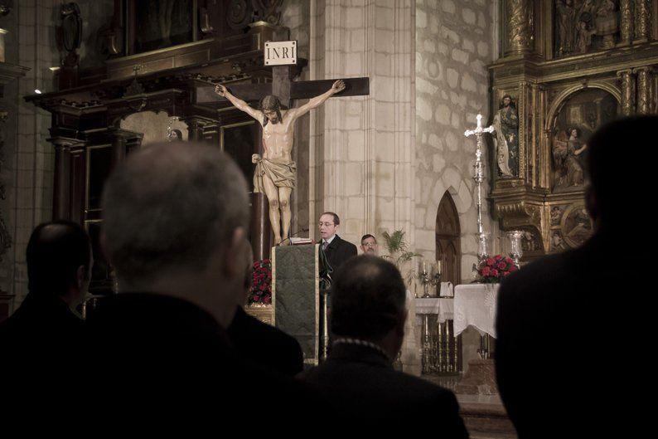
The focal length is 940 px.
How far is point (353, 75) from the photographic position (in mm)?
13461

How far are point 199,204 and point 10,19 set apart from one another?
1817 centimetres

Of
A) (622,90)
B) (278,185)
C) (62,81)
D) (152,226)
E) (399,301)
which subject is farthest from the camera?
(62,81)

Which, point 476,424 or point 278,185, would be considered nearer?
point 476,424

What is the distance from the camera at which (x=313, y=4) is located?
13.9 m

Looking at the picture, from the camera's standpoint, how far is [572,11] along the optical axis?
1498 cm

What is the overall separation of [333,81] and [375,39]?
2563mm

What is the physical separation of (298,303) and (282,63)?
3.02 m

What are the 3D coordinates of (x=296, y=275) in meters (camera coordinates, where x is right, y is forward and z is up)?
(-0.36, 10.32, -0.62)

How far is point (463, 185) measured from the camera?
50.5ft

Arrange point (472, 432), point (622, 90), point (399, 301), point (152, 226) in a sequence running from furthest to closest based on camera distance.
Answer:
point (622, 90) > point (472, 432) > point (399, 301) > point (152, 226)

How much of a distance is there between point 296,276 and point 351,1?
16.5 ft

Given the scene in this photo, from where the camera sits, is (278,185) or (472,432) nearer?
(472,432)

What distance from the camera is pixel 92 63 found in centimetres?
1795

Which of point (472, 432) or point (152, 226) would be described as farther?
point (472, 432)

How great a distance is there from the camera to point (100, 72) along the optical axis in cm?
1723

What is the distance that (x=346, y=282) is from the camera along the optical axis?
2389 mm

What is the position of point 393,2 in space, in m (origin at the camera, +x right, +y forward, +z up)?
(0.94, 13.74, 3.18)

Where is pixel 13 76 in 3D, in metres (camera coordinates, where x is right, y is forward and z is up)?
(-5.85, 17.36, 2.65)

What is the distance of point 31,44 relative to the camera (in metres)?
18.1

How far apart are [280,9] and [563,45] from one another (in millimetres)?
4585

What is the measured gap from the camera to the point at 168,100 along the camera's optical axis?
1542 centimetres

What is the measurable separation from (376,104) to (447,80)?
2.15m
